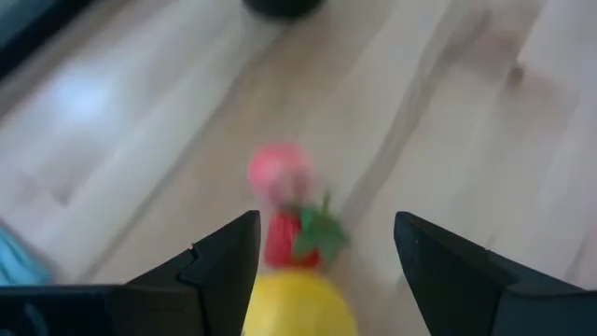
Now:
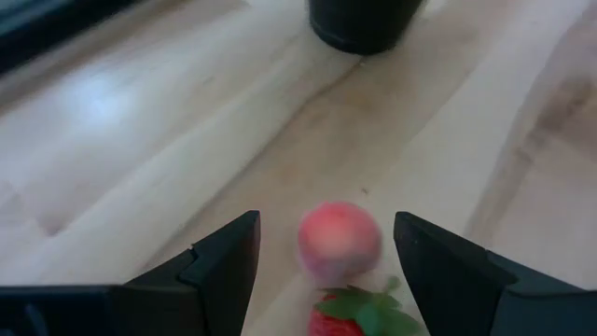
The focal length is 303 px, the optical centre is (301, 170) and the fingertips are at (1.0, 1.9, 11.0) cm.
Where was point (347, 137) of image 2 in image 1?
[280, 93]
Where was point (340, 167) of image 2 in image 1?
[276, 118]
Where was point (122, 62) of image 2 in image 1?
[99, 53]
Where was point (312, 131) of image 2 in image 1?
[252, 91]
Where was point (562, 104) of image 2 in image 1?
[461, 37]
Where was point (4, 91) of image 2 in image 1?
[6, 94]
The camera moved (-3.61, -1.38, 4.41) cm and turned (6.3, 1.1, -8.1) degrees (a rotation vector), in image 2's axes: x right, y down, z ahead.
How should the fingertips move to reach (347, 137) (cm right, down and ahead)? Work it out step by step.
Match in image 1: (280, 93)
Lens distortion: small
Without the rotation = (280, 93) rotated by (-6.3, -1.1, 8.1) degrees = (283, 125)
Disparity in x = 283 − 347 = -64 px
Pixels from centre = 283 − 301 = -18 px
Depth = (focal length × move right − pixels from centre × move ahead) / disparity = (303 × (-3.61) − (-18) × 4.41) / (-64) = (-1093.83 − (-79.38)) / (-64) = -1014.45 / (-64) = 15.9 cm
Right of the camera = (x − centre x) × depth / focal length = (347 − 301) × 15.9 / 303 = 2.4 cm
Down from the camera = (y − centre y) × depth / focal length = (137 − 170) × 15.9 / 303 = -1.7 cm
Offset = (right, down, depth) − fingertips = (2.4, -1.7, 15.9) − (1.0, 1.9, 11.0) = (1.4, -3.6, 4.9) cm
Would closing now pinch that exact spot? no
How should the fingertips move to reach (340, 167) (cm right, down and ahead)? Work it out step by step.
Match in image 1: (276, 118)
Lens distortion: small
Without the rotation = (276, 118) rotated by (-6.3, -1.1, 8.1) degrees = (276, 148)
Disparity in x = 276 − 340 = -64 px
Pixels from centre = 276 − 301 = -25 px
Depth = (focal length × move right − pixels from centre × move ahead) / disparity = (303 × (-3.61) − (-25) × 4.41) / (-64) = (-1093.83 − (-110.25)) / (-64) = -983.58 / (-64) = 15.4 cm
Right of the camera = (x − centre x) × depth / focal length = (340 − 301) × 15.4 / 303 = 2.0 cm
Down from the camera = (y − centre y) × depth / focal length = (167 − 170) × 15.4 / 303 = -0.2 cm
Offset = (right, down, depth) − fingertips = (2.0, -0.2, 15.4) − (1.0, 1.9, 11.0) = (1.0, -2.1, 4.4) cm
Would closing now pinch that exact spot? no
